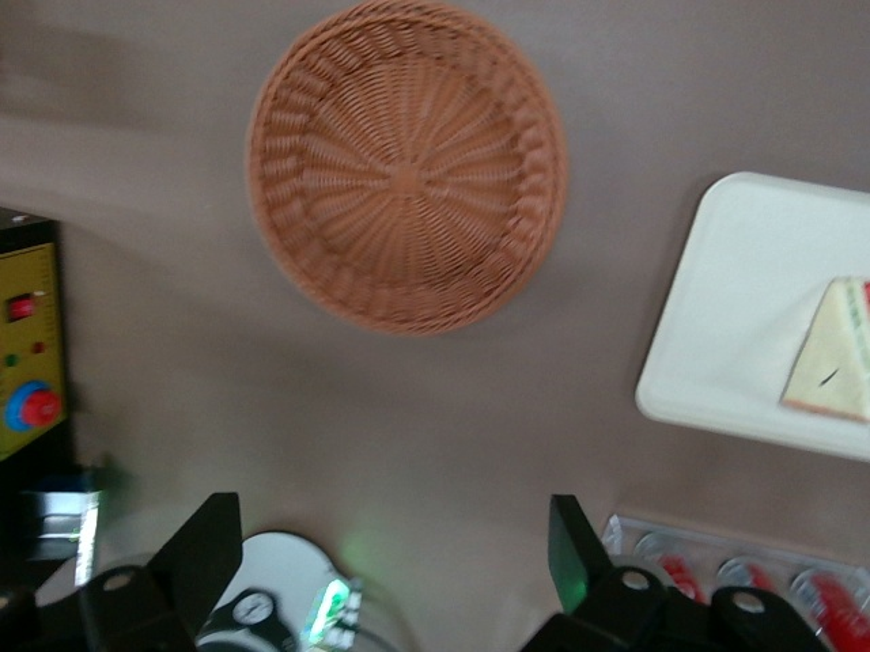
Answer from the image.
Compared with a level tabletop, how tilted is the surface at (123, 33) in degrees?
0
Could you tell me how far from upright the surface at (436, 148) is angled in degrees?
87
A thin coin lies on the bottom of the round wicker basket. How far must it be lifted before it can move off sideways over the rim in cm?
4.6
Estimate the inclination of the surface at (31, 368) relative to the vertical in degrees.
1
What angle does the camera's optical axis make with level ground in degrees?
69
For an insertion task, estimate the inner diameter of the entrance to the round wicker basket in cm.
27.6
